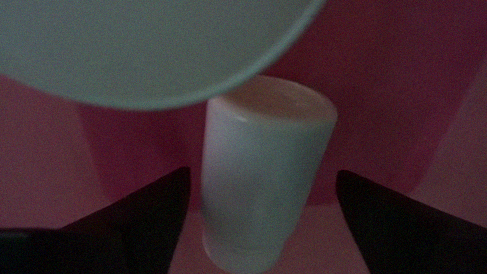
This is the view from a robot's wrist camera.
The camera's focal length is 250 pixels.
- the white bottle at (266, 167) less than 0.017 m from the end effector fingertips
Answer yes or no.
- No.
